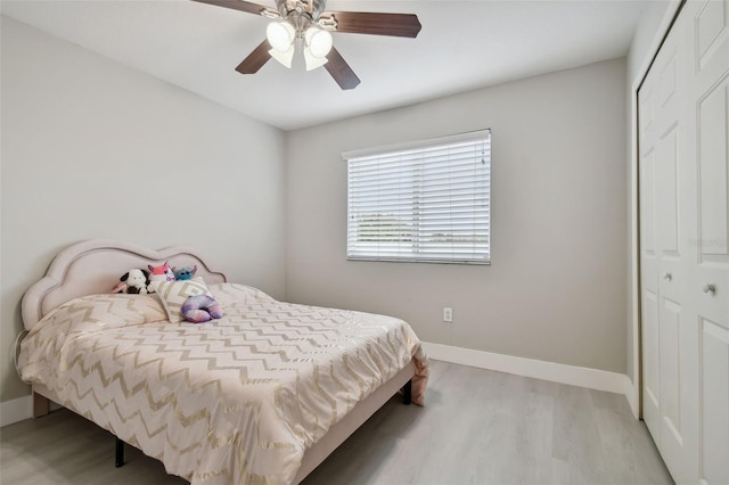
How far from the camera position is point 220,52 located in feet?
7.93

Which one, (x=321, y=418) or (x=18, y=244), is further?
(x=18, y=244)

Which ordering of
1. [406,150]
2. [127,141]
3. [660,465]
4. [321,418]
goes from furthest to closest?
1. [406,150]
2. [127,141]
3. [660,465]
4. [321,418]

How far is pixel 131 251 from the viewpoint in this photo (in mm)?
2562

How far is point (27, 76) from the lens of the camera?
2125 millimetres

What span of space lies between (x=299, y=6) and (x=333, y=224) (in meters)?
2.38

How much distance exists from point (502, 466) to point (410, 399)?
2.48ft

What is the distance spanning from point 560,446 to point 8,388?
3.32m

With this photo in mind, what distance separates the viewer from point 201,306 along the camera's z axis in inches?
89.9

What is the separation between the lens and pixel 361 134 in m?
3.60

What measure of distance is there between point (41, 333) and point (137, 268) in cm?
71

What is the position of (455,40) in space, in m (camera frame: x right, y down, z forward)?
(0.61, -1.37, 2.24)

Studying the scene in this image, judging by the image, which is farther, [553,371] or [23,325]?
[553,371]

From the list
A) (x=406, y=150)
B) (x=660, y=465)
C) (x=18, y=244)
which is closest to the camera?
(x=660, y=465)

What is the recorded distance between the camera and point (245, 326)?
6.94 feet

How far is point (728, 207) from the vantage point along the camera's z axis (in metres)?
1.05

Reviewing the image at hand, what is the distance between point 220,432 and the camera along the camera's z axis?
1.22 metres

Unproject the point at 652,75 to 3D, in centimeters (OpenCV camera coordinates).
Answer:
(158, -91, 181)

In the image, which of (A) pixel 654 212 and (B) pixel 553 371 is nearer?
(A) pixel 654 212

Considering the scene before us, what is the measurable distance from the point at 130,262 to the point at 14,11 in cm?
168

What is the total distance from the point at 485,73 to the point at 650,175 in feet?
4.74

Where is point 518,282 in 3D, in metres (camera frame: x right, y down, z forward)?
(1.30, 0.34, 2.79)

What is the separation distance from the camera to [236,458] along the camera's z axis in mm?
1178
